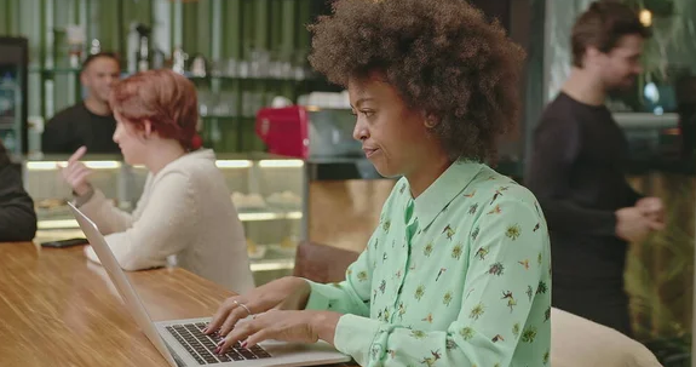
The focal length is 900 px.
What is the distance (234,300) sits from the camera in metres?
1.78

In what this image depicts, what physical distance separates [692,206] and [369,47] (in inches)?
89.6

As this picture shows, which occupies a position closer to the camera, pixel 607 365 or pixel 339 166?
pixel 607 365

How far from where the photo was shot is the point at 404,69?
159 cm

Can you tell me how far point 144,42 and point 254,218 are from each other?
2.61m

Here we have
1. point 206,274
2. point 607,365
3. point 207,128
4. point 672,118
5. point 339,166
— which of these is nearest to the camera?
point 607,365

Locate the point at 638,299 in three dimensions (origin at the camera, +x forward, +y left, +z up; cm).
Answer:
(374, -120, -48)

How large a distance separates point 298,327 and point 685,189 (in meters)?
2.42

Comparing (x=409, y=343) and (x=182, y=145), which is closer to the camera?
(x=409, y=343)

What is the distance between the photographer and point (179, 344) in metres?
1.70

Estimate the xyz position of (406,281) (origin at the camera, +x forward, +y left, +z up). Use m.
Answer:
(1.63, -0.10, -0.18)

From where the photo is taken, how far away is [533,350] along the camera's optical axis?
59.9 inches

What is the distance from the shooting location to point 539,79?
14.6 feet

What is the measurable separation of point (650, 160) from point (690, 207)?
11.2 inches

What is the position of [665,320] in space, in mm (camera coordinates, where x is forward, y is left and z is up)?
(3678, -1291, -557)

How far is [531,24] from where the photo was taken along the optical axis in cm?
450

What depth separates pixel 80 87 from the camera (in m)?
6.57

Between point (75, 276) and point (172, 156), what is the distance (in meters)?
0.65

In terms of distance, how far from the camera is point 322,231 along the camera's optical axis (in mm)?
4550

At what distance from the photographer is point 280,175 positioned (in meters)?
4.52

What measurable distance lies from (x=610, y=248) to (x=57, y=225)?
2428mm

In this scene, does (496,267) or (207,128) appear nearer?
(496,267)

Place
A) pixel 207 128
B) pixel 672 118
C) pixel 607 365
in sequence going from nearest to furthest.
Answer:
pixel 607 365, pixel 672 118, pixel 207 128
